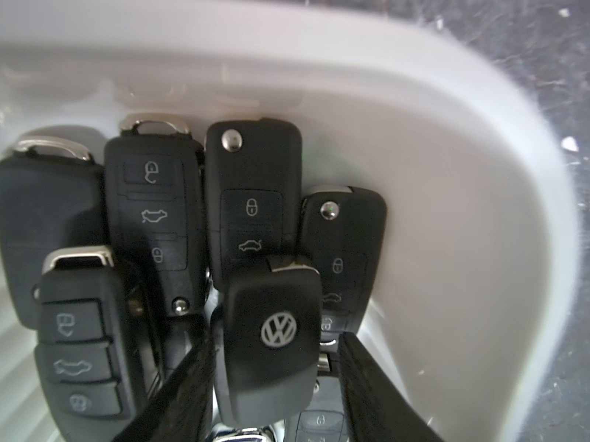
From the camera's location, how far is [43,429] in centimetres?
10.2

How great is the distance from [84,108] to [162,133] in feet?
0.09

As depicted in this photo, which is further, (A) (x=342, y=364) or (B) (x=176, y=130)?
(A) (x=342, y=364)

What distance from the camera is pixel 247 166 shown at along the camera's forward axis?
0.251 ft

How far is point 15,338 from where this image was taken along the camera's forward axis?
0.286ft

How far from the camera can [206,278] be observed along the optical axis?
0.09 meters

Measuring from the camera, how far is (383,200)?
0.09 m

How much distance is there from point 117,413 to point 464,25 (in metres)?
0.17

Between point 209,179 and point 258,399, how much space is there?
71mm

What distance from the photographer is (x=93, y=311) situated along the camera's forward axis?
0.226 feet

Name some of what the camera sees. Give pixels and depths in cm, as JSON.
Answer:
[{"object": "key", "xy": [273, 356], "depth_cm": 8.1}]

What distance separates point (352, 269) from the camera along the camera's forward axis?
0.311 feet

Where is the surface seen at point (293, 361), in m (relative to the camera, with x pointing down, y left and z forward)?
(0.043, 0.001, 0.084)

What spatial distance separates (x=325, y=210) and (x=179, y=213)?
0.160 feet

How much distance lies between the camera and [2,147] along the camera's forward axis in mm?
69

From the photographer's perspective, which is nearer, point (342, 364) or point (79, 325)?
point (79, 325)

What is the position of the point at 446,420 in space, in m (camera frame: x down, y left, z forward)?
(0.054, -0.044, 0.077)
